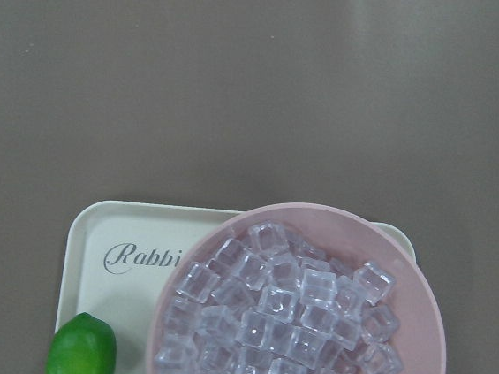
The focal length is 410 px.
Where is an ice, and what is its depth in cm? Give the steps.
Position in the image: (200, 280)
Edges: (188, 297), (207, 268)
Apparent size = √((207 - 188)² + (297 - 268)²) = 35 px
Real size ≈ 2.4 cm
Depth = focal length × real size / apparent size = 410 × 2.4 / 35 = 28.1 cm
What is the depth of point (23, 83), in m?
0.37
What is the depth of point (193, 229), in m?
0.37
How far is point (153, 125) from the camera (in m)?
0.38
